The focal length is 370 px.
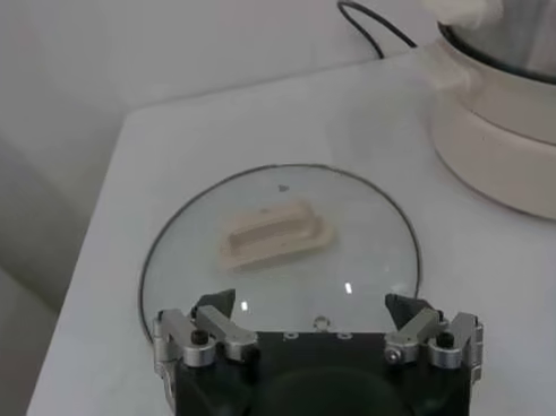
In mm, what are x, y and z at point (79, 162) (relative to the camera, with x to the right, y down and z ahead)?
(-361, -83, 690)

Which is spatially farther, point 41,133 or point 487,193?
point 41,133

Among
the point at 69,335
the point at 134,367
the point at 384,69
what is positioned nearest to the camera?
the point at 134,367

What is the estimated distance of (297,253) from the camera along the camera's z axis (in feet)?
1.218

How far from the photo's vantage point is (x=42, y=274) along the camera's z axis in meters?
0.866

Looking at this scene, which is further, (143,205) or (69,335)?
(143,205)

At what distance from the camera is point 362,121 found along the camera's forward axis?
1.729 feet

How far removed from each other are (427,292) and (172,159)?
37.1 cm

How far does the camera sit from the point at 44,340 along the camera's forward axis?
70.1 centimetres

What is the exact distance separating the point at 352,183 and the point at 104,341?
30.3 centimetres

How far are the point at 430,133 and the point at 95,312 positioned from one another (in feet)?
1.460

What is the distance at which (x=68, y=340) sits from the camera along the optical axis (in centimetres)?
35.3

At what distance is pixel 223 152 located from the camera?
521 millimetres

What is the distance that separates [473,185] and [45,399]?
0.457 m

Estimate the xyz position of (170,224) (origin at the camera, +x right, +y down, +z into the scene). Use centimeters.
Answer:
(-12.2, 1.9, 43.0)

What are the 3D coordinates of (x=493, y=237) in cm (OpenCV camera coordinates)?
(21.4, 3.0, 36.1)

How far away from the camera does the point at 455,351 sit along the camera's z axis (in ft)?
0.473

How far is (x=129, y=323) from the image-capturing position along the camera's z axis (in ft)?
1.162

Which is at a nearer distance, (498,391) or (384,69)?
(498,391)

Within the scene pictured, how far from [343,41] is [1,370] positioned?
76.8cm

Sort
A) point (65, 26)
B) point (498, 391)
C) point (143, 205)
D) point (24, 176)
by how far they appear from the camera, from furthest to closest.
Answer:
point (24, 176), point (65, 26), point (143, 205), point (498, 391)

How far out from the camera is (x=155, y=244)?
41.3 cm

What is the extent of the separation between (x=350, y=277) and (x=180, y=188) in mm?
250
